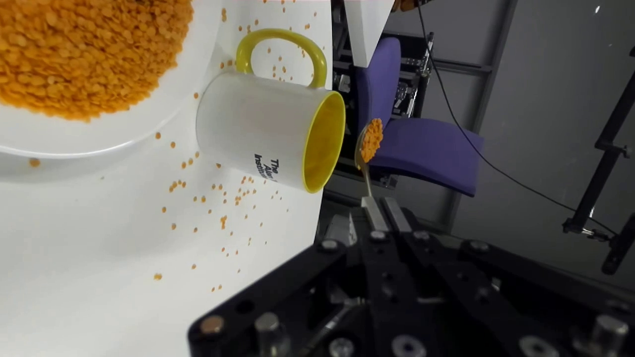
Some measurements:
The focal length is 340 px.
[request] If I'm looking through this camera, how far away is the point at column 282, row 40? Roughly is fine.
[reply] 349 mm
[request] please estimate depth for the point at column 143, row 298
Roughly is fine.
[reply] 261 mm
[request] Can you tell me which is farther away, the white mug seen at column 253, row 121 or the point at column 464, row 73?
[reply] the point at column 464, row 73
